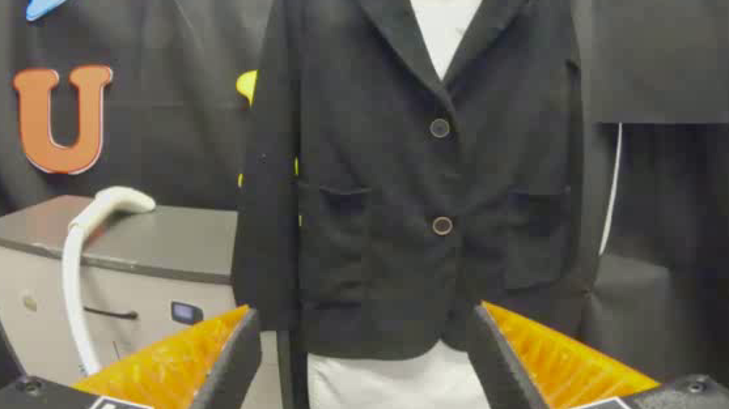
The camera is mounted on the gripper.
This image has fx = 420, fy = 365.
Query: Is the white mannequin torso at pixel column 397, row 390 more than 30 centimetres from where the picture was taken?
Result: Yes
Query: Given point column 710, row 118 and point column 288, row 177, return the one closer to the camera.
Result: Point column 288, row 177.
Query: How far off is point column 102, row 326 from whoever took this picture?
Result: Approximately 49.9 centimetres.
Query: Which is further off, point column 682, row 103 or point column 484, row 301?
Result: Farther: point column 682, row 103
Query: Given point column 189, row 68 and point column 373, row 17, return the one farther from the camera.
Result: Point column 189, row 68, I'd say.
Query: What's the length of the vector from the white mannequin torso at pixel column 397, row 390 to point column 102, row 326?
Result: Somewhere around 42.1 centimetres.
